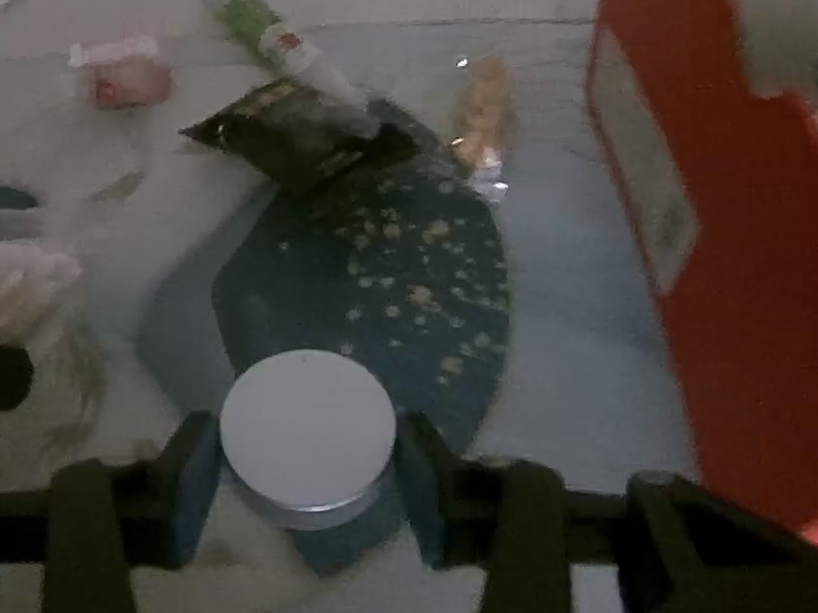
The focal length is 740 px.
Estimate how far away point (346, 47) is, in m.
0.331
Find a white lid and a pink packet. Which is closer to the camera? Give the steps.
White lid: at (308, 423), depth ≈ 13.6 cm
Pink packet: at (125, 78), depth ≈ 30.9 cm
Comparison: 13.6 < 30.9
Answer: white lid
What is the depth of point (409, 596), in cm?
18.5
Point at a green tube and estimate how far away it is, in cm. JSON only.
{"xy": [274, 29], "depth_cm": 31.7}
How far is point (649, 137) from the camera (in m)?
0.226
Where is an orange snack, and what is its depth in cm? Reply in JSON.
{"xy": [486, 117], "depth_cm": 27.2}
